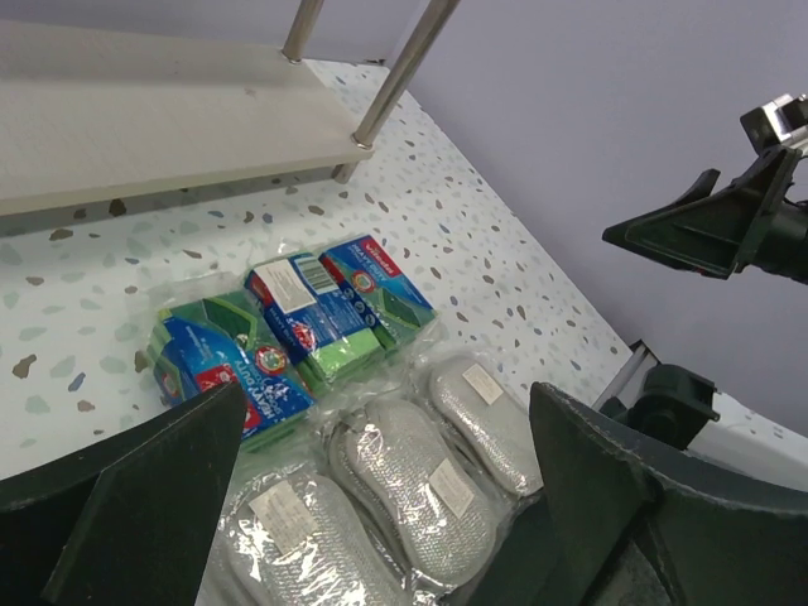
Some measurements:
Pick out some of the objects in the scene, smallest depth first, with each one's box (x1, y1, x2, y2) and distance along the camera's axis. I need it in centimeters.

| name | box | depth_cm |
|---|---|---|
| blue green package | [149, 290, 313, 441] | 35.1 |
| blue green package | [245, 251, 383, 394] | 41.3 |
| white shelf rack | [0, 0, 458, 216] | 41.4 |
| blue green package | [319, 235, 436, 350] | 48.0 |

